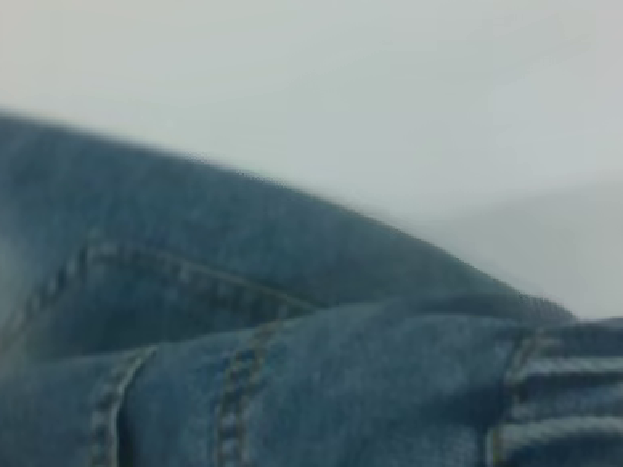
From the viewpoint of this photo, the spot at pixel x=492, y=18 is 30.2 cm away.
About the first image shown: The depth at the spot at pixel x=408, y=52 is 31.1 cm.
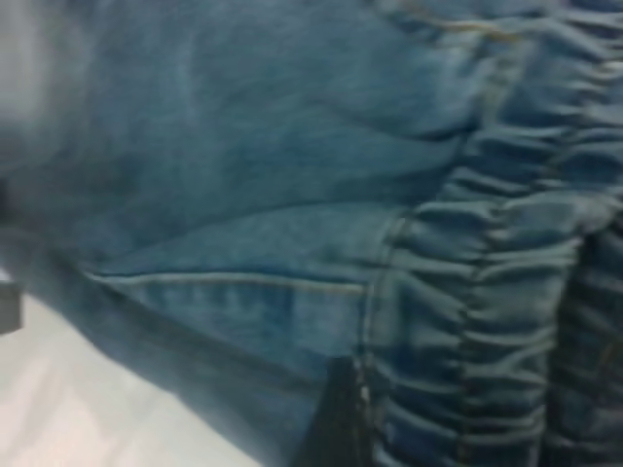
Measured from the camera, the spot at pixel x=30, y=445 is 33.4 cm away.
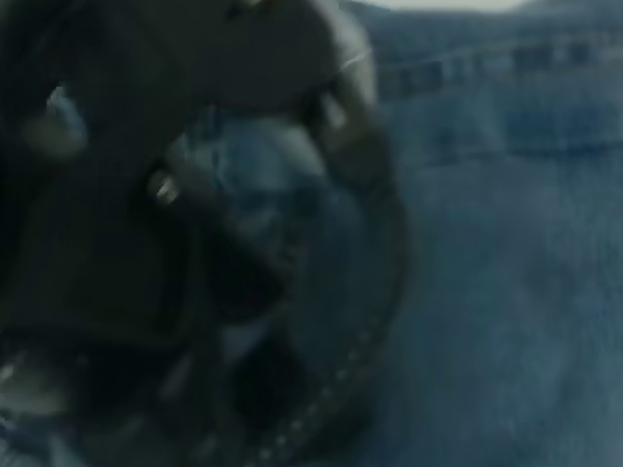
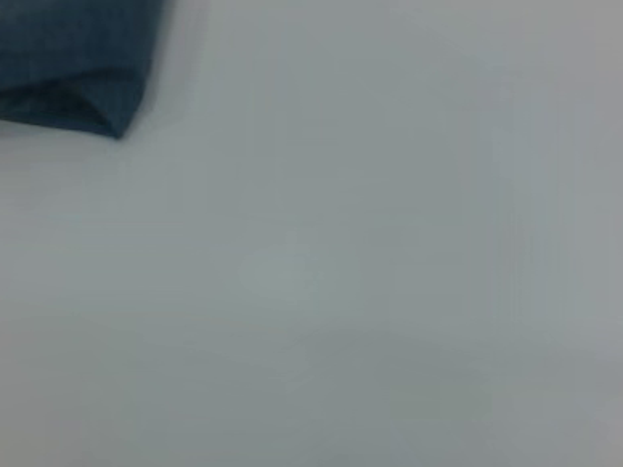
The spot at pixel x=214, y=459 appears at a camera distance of 44.2 cm.
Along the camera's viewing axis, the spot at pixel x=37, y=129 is 55.9 cm out.
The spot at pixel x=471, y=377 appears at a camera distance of 46.6 cm.
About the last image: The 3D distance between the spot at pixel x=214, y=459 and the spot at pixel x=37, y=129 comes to 22.9 cm.
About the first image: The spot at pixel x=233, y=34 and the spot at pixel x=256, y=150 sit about 4.7 cm from each other.
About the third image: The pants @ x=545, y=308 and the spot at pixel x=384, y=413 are 5.9 cm apart.
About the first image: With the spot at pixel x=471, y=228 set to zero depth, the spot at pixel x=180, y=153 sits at 5.3 cm.
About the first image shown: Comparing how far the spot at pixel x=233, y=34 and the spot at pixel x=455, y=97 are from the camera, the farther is the spot at pixel x=233, y=34.
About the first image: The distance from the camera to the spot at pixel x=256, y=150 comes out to 32.5 cm.
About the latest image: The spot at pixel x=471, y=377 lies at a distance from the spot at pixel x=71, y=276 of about 20.8 cm.
